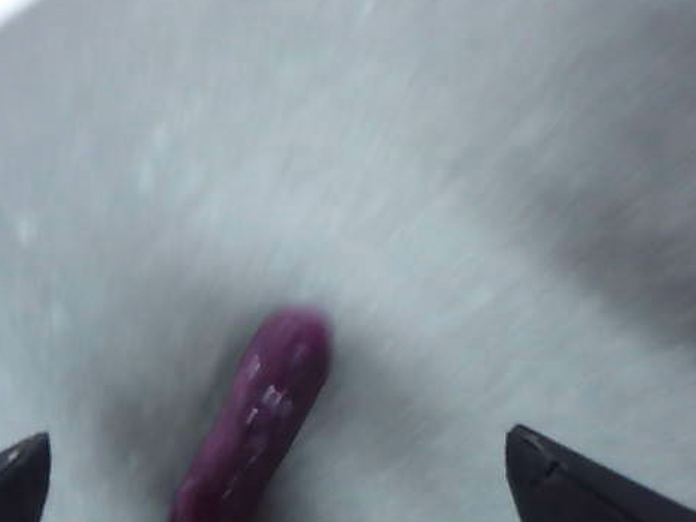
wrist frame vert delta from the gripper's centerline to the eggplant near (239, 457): 9.8 centimetres down
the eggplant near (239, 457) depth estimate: 30.9 centimetres
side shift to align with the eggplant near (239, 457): 1.9 centimetres to the left
